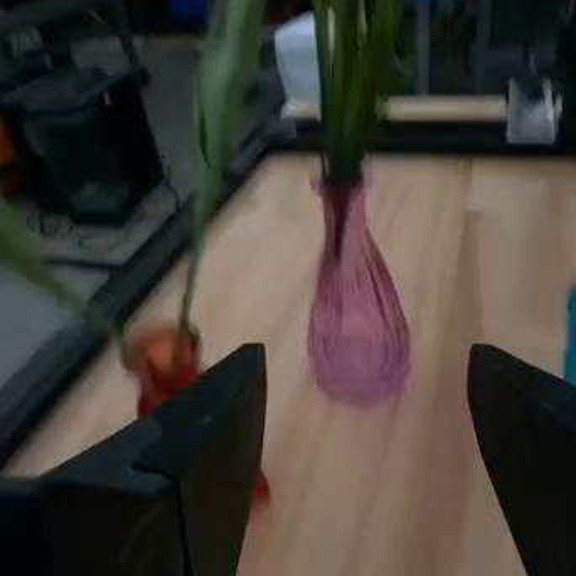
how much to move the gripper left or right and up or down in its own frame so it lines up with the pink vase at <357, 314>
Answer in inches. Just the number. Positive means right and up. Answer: (0.3, -3.0)
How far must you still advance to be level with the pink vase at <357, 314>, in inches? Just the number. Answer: 8.1
